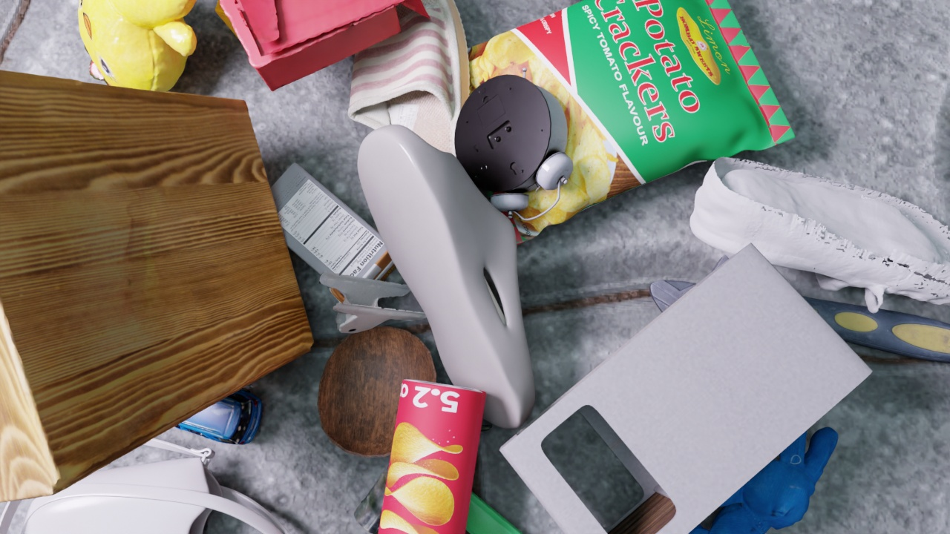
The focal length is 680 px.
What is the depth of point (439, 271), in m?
0.52
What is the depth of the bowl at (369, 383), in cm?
59.4
